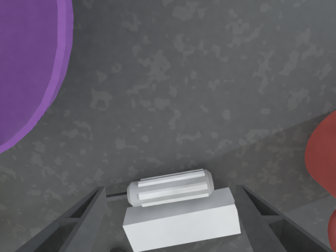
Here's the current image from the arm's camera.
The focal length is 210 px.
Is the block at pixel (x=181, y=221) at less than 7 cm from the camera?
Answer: nope
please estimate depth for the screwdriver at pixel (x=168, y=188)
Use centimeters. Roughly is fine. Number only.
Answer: 15
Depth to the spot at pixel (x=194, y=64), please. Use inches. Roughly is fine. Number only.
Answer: 5
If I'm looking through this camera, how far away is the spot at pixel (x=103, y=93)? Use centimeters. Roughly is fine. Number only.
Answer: 14
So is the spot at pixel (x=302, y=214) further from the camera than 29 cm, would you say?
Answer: nope
